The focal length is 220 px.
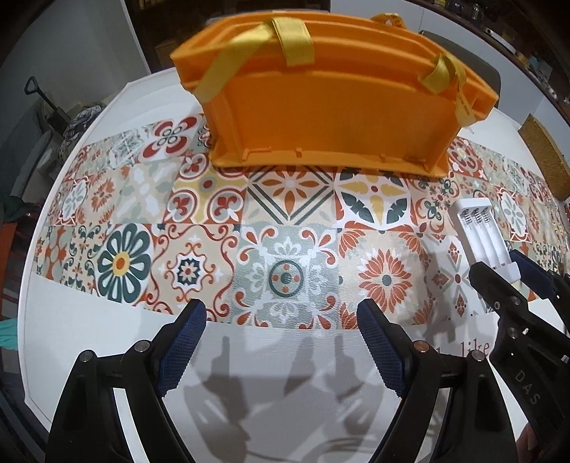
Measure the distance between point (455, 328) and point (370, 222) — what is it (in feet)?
0.479

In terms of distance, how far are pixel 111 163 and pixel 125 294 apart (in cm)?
23.8

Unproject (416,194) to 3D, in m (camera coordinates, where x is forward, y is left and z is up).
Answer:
(0.225, -0.153, 0.046)

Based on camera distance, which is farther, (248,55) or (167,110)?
(167,110)

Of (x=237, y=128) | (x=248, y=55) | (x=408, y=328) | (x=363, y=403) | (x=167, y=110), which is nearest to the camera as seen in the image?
(x=248, y=55)

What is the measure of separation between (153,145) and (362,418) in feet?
1.398

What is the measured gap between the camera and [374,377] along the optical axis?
148 mm

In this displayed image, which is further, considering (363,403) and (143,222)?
(143,222)

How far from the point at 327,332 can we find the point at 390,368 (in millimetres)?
103

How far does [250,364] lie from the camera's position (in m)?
0.158

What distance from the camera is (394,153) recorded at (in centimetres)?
21.8

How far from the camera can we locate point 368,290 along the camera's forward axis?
0.182 m

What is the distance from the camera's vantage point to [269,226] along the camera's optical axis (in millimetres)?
211

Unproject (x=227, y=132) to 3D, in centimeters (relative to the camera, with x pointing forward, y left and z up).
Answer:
(20.2, 5.8, 10.0)

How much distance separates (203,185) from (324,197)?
0.134 meters

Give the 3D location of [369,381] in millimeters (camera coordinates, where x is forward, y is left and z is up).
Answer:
(147, -74, -127)

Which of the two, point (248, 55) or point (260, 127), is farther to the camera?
point (260, 127)

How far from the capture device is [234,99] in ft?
0.520

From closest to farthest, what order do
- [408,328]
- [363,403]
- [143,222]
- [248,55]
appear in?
1. [248,55]
2. [363,403]
3. [408,328]
4. [143,222]

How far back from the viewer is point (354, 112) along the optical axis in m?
0.171

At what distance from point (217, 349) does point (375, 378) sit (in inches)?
5.49

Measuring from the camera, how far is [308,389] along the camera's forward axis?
14.7 cm

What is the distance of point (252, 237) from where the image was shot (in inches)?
8.13
